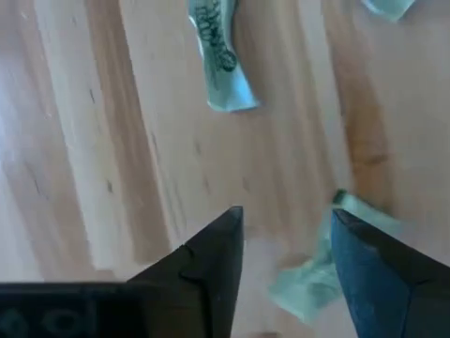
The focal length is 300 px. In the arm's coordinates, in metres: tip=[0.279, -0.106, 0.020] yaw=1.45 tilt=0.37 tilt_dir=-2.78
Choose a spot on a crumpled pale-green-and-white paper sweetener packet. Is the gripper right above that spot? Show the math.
Crumpled pale-green-and-white paper sweetener packet: at (322, 268)
Spot straight below the gripper: (296, 214)
Error right in the picture ≈ 0.011 m
Error up in the picture ≈ -0.023 m
Picture right, in the arm's axes = (cos(yaw), sin(yaw)) = (cos(1.45), sin(1.45)) = (0.121, 0.993)
Picture up, in the arm's axes = (-sin(yaw), cos(yaw)) = (-0.993, 0.121)
Move = error right * picture right + error up * picture up = 0.011 * (0.121, 0.993) + (-0.023) * (-0.993, 0.121) = (0.024, 0.008) m
New position = tip + move = (0.279, -0.106) + (0.024, 0.008) = (0.303, -0.098) m
Distance to move = sqrt(0.024^2 + 0.008^2) = 0.025 m
Lined up (within 0.02 m)? 0.025 >= 0.02, so no
